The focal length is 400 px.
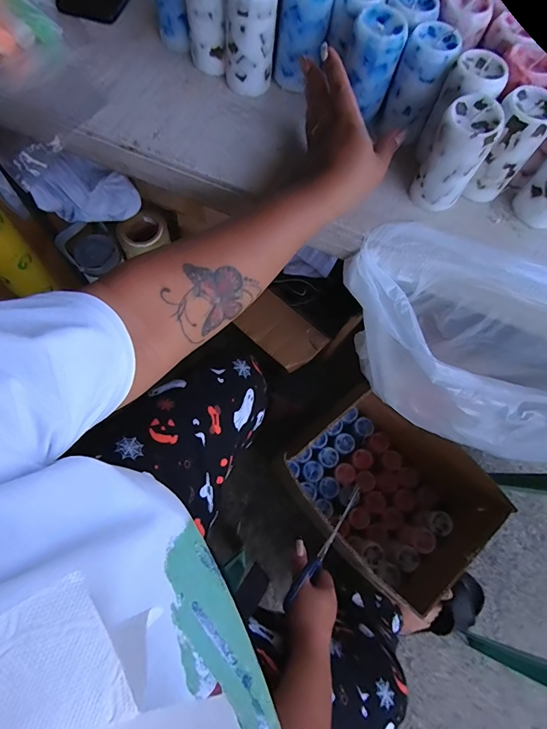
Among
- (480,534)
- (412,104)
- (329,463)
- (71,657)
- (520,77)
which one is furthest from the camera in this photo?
(329,463)

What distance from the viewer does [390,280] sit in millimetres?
421

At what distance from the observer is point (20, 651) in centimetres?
10.2

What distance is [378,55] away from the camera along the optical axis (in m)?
0.372

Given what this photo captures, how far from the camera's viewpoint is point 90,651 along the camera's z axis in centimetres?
10.8

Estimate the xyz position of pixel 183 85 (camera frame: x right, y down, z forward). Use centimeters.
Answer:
(-10.3, -31.9, 45.5)

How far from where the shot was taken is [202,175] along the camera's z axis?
424mm

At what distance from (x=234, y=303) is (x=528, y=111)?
0.314 m

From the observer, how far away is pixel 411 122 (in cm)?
42.7

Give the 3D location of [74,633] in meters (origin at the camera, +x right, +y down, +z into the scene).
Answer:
(-0.055, 0.074, 0.108)

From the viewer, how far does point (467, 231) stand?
41.7 cm

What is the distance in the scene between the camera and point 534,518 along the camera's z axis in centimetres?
107.1

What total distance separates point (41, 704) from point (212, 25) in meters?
0.547

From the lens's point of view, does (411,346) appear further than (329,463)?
No

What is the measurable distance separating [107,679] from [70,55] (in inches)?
23.21

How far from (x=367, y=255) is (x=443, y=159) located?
0.106 meters

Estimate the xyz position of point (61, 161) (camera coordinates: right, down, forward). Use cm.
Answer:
(-38.4, -36.8, 71.6)

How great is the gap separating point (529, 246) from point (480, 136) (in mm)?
136

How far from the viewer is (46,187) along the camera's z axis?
0.716 m

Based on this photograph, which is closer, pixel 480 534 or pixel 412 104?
pixel 412 104

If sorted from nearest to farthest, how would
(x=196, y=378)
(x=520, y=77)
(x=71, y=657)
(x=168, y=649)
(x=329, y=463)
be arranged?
(x=71, y=657) < (x=168, y=649) < (x=520, y=77) < (x=196, y=378) < (x=329, y=463)

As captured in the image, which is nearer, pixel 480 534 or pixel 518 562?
pixel 480 534

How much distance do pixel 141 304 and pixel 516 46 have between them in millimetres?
421
